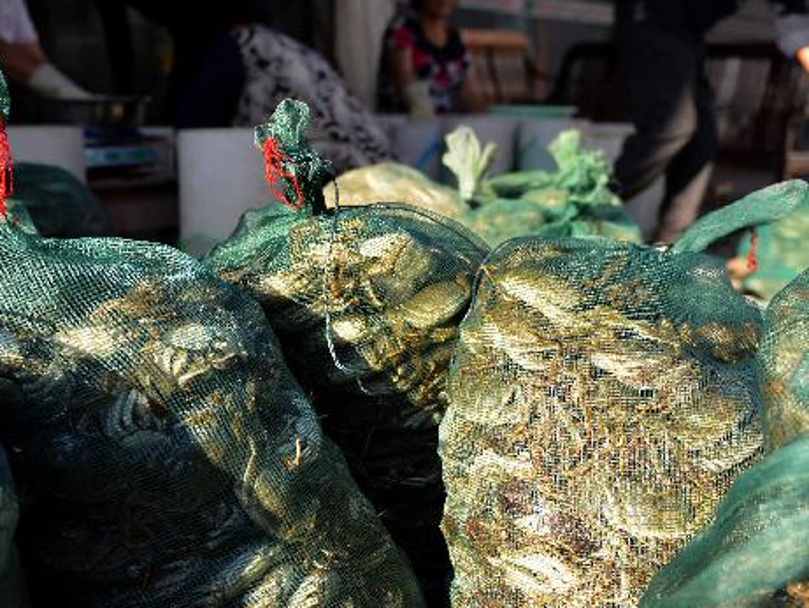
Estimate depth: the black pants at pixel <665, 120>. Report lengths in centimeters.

I'd estimate 475 cm.

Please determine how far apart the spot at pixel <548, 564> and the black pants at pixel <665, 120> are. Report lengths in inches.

That's roughly 107 in.

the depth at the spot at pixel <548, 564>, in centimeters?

I'd estimate 235 cm.

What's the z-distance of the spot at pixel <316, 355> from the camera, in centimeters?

251 cm or so.

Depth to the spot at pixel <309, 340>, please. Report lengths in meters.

That's 2.50 m.

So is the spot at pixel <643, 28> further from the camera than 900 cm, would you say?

No

